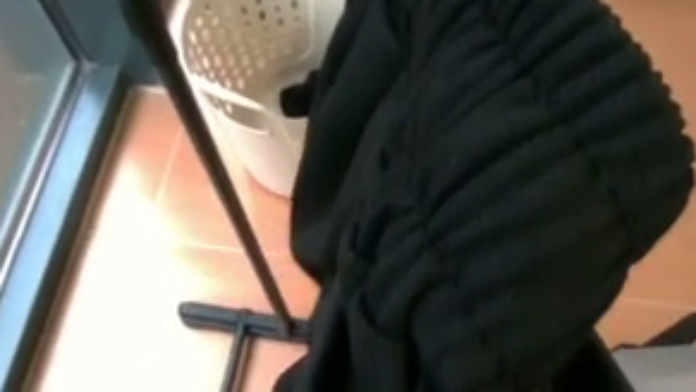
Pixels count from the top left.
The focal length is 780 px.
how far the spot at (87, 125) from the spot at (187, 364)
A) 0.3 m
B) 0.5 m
B
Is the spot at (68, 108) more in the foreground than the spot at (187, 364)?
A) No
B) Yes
A
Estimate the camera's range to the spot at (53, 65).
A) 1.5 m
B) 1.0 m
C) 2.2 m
A
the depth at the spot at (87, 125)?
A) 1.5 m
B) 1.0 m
A
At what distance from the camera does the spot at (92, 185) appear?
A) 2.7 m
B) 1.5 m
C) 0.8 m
B
